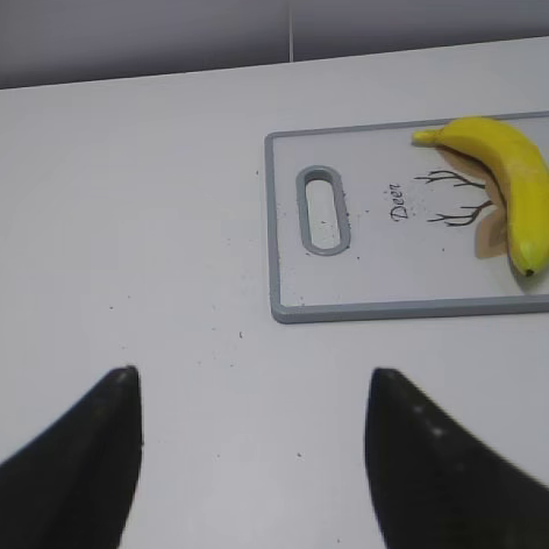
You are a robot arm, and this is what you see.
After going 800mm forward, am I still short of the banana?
No.

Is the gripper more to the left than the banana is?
Yes.

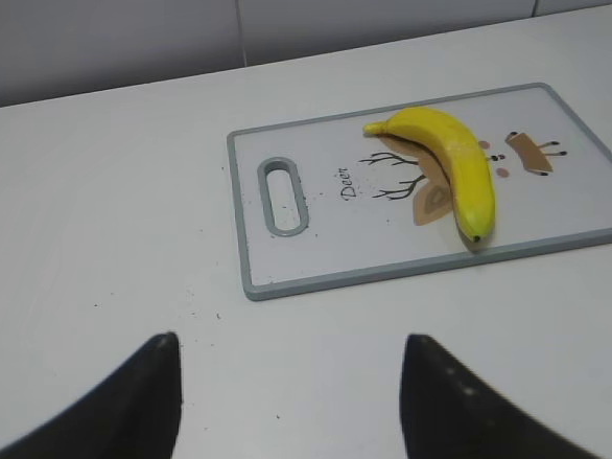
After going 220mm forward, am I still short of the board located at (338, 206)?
Yes.

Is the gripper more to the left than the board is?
Yes.

